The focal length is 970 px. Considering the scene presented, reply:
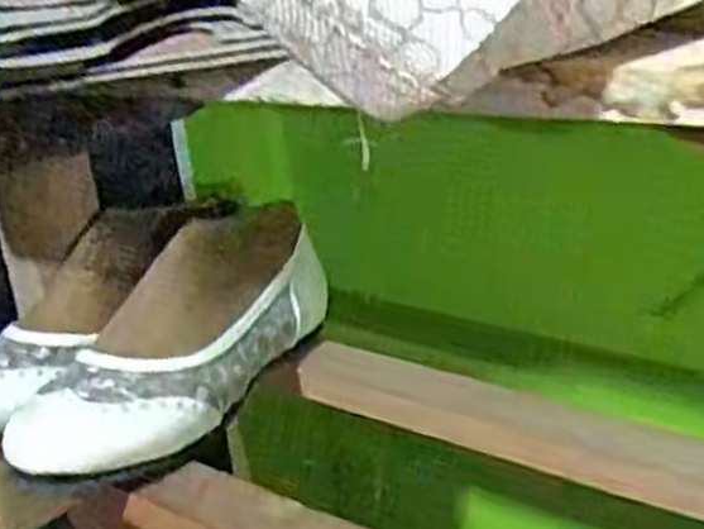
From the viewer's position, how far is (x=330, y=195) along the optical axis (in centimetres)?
86.4

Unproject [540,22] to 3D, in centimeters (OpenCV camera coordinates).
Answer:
(5.2, -6.7, 27.2)

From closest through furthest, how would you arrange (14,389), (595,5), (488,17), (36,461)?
1. (488,17)
2. (595,5)
3. (36,461)
4. (14,389)

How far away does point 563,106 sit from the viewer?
0.281m

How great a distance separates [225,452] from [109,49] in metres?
0.571

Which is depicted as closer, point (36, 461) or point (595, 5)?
point (595, 5)

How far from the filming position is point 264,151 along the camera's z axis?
0.825m

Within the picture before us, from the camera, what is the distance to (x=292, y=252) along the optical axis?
0.607 meters

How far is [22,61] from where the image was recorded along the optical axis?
370 millimetres

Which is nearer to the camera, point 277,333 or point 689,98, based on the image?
point 689,98

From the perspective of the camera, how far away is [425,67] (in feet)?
0.798

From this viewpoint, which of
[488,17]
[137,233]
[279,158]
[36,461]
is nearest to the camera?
[488,17]

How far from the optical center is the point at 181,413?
49.0cm

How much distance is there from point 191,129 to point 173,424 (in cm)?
33.6

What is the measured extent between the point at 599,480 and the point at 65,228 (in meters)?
0.349

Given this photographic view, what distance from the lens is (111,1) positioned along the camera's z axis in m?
0.352

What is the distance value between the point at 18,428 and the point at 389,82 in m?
0.306

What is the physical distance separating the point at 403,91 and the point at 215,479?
289 millimetres

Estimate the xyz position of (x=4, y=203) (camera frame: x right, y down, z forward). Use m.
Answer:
(-0.211, -0.037, 0.584)

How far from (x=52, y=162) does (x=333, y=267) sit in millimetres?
341

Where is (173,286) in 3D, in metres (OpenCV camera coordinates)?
(-0.096, 0.012, 0.523)

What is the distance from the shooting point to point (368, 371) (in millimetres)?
589

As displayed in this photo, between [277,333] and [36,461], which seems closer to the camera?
[36,461]
